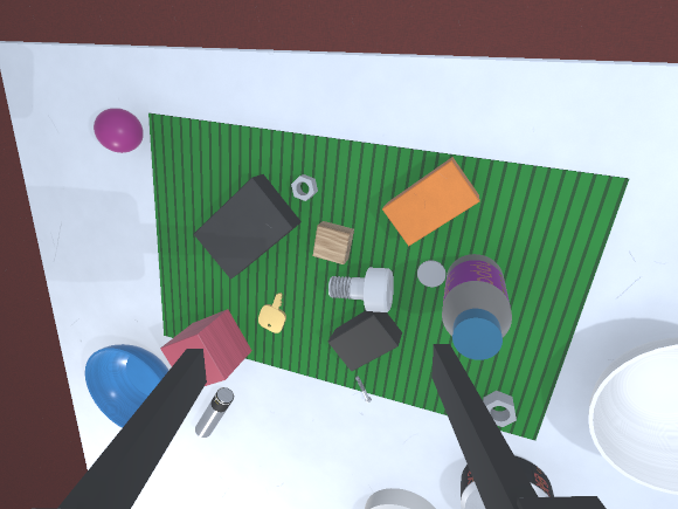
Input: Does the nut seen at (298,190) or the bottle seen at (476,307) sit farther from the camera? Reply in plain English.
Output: It would be the nut.
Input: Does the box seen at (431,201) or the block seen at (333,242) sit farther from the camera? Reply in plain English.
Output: It would be the block.
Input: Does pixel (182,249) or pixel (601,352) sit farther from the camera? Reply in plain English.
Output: It would be pixel (182,249).
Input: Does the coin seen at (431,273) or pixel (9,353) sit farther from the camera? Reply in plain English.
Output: It would be pixel (9,353).
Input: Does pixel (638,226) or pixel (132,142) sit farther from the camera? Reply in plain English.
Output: It would be pixel (132,142).
